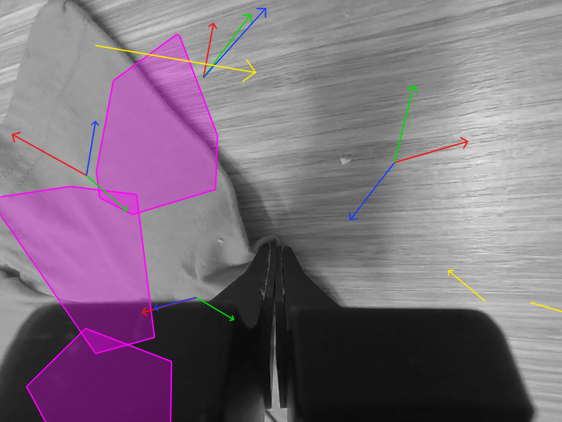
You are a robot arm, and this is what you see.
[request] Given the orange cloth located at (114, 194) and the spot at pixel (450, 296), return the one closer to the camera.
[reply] Pretty sure it's the spot at pixel (450, 296).
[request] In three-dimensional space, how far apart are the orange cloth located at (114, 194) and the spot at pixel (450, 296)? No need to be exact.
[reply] ~15 centimetres
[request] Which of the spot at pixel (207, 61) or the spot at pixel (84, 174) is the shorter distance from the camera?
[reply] It looks like the spot at pixel (207, 61) is nearer.
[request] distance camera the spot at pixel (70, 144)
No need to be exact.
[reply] It's roughly 15 centimetres from the lens.
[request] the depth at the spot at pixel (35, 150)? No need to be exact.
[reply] Depth: 16 centimetres.
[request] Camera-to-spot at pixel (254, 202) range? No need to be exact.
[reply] The camera is 14 centimetres from the spot at pixel (254, 202).
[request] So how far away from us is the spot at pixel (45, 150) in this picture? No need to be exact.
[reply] About 16 centimetres from the camera.
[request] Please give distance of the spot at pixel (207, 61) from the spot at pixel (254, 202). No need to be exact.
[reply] Just about 6 centimetres.
